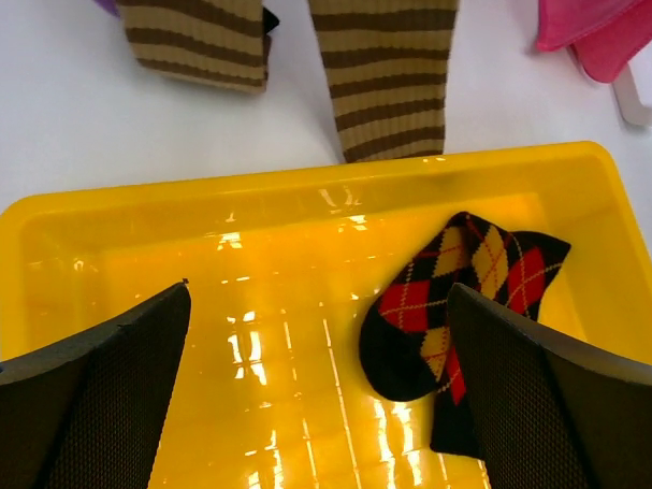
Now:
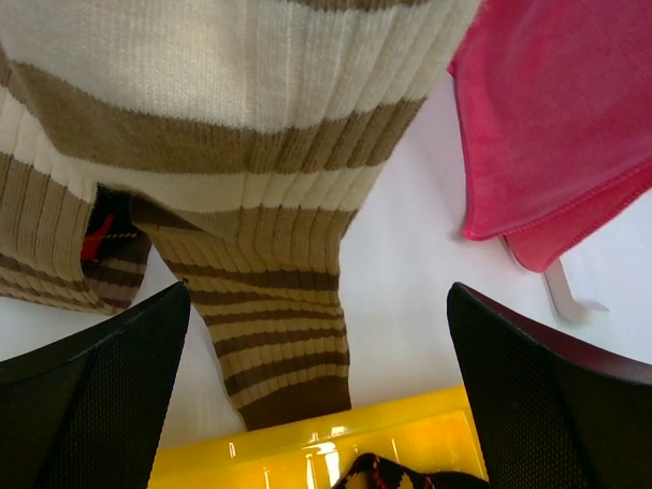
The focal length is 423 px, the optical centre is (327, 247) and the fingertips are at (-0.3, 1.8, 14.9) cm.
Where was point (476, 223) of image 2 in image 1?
[549, 37]
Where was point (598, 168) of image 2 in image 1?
out of view
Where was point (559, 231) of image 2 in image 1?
[632, 29]
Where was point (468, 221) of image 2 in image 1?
[541, 37]
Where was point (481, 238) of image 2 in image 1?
[553, 48]
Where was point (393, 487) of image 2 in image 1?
[483, 232]
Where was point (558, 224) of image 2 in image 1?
[632, 21]
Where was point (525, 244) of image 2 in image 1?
[596, 53]
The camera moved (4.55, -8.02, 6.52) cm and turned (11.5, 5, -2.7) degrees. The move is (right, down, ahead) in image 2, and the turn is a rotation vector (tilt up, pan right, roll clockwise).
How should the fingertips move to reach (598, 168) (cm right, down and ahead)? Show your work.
Match in image 1: out of view, so can't triangulate
Estimated depth: about 29.1 cm
Right of the camera: about 18.9 cm
Down from the camera: about -5.5 cm
From the fingertips = (right, down, depth) - fingertips = (18.9, -5.5, 29.1) - (-0.3, 1.8, 14.9) = (19.2, -7.3, 14.2) cm
Would the fingertips close on that exact spot? no
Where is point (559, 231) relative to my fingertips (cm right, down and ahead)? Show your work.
Match in image 1: (632, 29)
Lens distortion: small
Without the rotation = (632, 29) rotated by (-11.5, -5, 2.7) degrees = (567, 148)
Disparity in y = 148 - 231 = -83 px
Pixels from centre = 148 - 247 = -99 px
Depth = (focal length * move down - pixels from centre * move ahead) / disparity = (423 * (-8.02) - (-99) * 6.52) / (-83) = (-3392.46 - (-645.48)) / (-83) = -2746.98 / (-83) = 33.1 cm
Right of the camera = (x - centre x) * depth / focal length = (559 - 327) * 33.1 / 423 = 18.2 cm
Down from the camera = (y - centre y) * depth / focal length = (231 - 247) * 33.1 / 423 = -1.3 cm
From the fingertips = (right, down, depth) - fingertips = (18.2, -1.3, 33.1) - (-0.3, 1.8, 14.9) = (18.5, -3.1, 18.2) cm
Would the fingertips close on that exact spot? no
